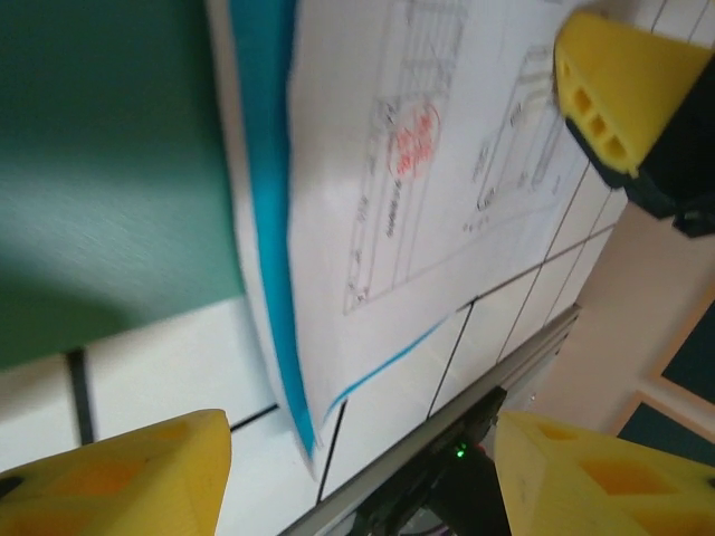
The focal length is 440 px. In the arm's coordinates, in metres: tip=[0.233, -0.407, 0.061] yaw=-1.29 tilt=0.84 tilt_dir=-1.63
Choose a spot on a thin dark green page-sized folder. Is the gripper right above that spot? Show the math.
Thin dark green page-sized folder: pixel (117, 242)
Where the gripper would land: (230, 314)
Error right in the picture ≈ -0.019 m
Error up in the picture ≈ 0.035 m
Picture right, in the arm's axes = (cos(yaw), sin(yaw)) = (cos(-1.29), sin(-1.29)) = (0.277, -0.961)
Picture up, in the arm's axes = (-sin(yaw), cos(yaw)) = (0.961, 0.277)
Move = error right * picture right + error up * picture up = -0.019 * (0.277, -0.961) + 0.035 * (0.961, 0.277) = (0.028, 0.028) m
New position = tip + move = (0.233, -0.407) + (0.028, 0.028) = (0.261, -0.379) m
Distance to move = sqrt(0.028^2 + 0.028^2) = 0.040 m
Lined up (within 0.02 m)? 0.040 >= 0.02, so no
